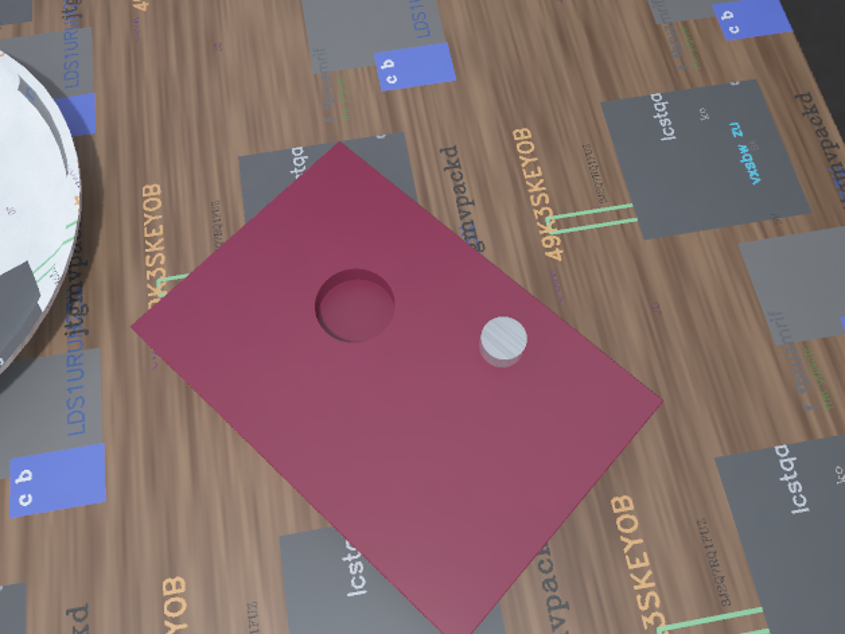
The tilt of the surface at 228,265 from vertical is 90°.
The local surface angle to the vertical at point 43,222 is 66°.
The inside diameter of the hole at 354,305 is 3.2 centimetres.
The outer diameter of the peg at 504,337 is 1.8 centimetres.
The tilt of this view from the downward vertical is 22°.
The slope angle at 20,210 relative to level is 0°.
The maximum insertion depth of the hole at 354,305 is 1.1 centimetres.
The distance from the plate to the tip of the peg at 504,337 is 1.0 centimetres.
